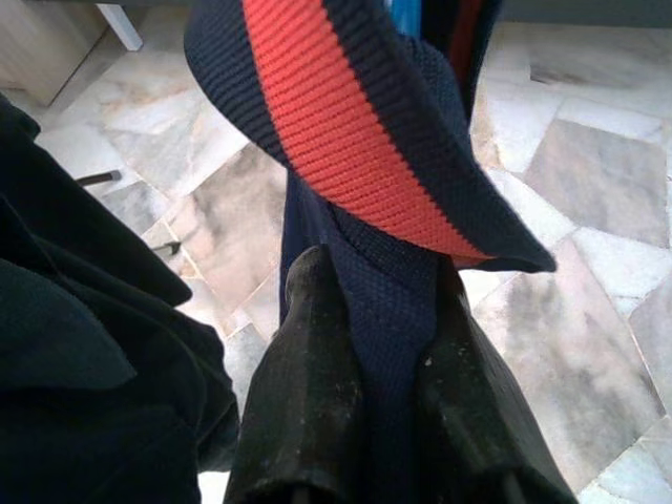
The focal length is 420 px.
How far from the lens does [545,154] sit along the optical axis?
894 mm

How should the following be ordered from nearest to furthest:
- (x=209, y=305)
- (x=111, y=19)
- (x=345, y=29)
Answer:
1. (x=345, y=29)
2. (x=209, y=305)
3. (x=111, y=19)

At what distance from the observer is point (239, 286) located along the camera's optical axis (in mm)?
867

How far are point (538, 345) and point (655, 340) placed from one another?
192 mm

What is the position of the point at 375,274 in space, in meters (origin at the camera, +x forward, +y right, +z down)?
(0.061, 0.005, 0.003)

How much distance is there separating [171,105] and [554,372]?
3.581 ft

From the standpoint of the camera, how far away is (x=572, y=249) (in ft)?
2.623

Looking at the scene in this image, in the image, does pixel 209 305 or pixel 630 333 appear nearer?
pixel 630 333

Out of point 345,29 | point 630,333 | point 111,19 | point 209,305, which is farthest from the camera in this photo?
point 111,19

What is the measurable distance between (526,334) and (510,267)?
75.4cm

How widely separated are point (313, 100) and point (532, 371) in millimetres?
773

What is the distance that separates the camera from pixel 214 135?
1056 mm

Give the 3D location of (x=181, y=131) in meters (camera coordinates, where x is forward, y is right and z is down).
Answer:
(1.078, -0.402, -0.315)

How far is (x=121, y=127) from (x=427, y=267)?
1.249 m

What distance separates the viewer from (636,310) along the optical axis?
28.97 inches

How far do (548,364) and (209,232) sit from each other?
0.720 metres

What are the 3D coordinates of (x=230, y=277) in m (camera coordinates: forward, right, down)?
(0.877, -0.223, 0.050)

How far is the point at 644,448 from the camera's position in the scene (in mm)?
647

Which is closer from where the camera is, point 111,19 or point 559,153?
point 559,153

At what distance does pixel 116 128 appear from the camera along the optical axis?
3.645 feet

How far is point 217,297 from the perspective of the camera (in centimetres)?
86.0

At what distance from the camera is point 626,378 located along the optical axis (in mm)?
691

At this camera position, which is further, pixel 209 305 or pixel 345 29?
pixel 209 305
